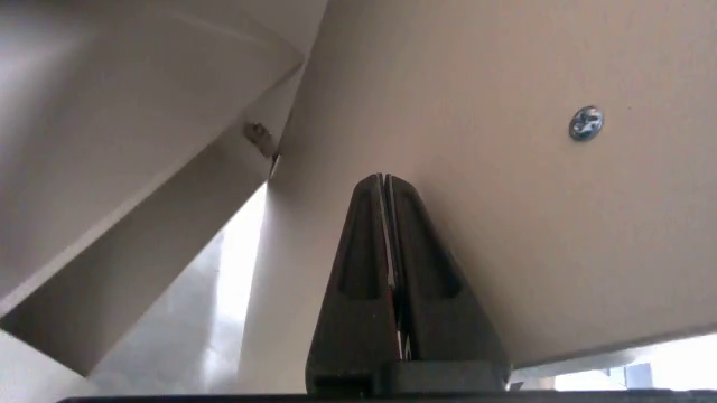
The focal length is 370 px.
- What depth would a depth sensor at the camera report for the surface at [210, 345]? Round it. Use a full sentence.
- The depth of the surface at [210, 345] is 63 cm.
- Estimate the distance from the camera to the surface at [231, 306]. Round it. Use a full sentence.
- In camera coordinates, the surface at [231, 306] has a depth of 68 cm.
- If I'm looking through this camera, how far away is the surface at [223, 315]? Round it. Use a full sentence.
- The estimated depth of the surface at [223, 315] from the camera is 66 cm.
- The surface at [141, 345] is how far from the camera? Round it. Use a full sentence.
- Relative to the camera, the surface at [141, 345] sits at a depth of 58 cm.
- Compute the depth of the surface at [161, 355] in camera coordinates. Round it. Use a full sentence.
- The image puts the surface at [161, 355] at a depth of 59 cm.
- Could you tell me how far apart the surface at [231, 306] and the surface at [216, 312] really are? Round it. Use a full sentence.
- A straight line from the surface at [231, 306] to the surface at [216, 312] would be 3 cm long.
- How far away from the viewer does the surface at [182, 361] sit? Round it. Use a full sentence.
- The surface at [182, 361] is at a depth of 60 cm.
